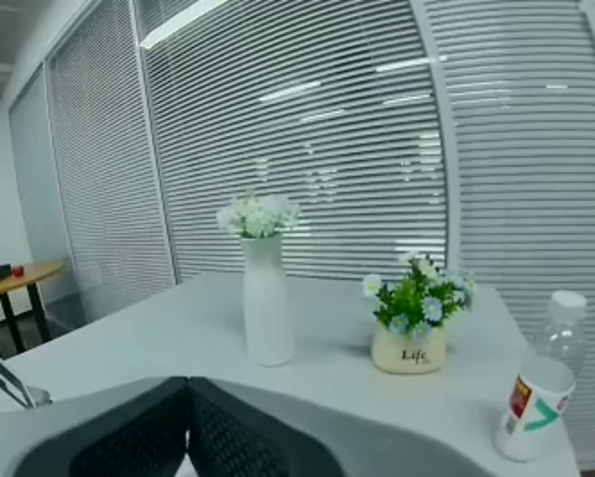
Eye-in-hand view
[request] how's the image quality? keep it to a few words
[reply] a bit soft and hazy
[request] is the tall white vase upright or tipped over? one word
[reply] upright
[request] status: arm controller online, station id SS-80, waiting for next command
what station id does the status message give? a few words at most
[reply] SS-80
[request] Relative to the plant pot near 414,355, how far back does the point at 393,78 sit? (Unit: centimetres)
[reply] ~34 cm.
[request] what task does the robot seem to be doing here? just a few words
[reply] unclear, maybe handling tabletop items
